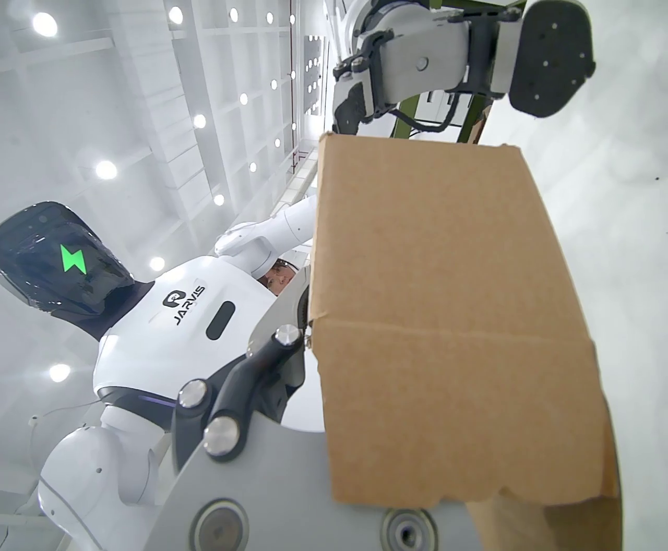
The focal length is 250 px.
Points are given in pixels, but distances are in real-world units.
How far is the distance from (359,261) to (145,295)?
462 millimetres

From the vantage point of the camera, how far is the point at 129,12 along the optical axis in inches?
118.91

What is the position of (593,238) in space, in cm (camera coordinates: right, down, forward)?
(27.8, -2.7, 23.6)

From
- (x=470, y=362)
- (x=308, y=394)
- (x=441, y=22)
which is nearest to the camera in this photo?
(x=470, y=362)

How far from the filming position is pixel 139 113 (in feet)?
12.033

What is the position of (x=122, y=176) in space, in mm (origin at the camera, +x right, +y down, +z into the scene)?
(-3122, -1342, 3660)

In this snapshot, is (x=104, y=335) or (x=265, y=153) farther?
(x=265, y=153)

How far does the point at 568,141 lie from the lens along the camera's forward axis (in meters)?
0.280

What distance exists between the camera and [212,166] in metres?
5.084

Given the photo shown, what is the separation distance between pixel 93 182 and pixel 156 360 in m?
4.493

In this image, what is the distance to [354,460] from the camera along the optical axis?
0.048 m

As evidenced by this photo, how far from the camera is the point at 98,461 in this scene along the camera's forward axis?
0.917ft

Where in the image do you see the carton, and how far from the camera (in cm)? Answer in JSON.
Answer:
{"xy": [449, 324], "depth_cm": 6.0}

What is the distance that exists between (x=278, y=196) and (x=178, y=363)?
6.729m

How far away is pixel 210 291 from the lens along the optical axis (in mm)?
398

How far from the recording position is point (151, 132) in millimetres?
3811

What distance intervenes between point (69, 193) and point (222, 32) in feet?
12.703

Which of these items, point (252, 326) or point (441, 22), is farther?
point (252, 326)
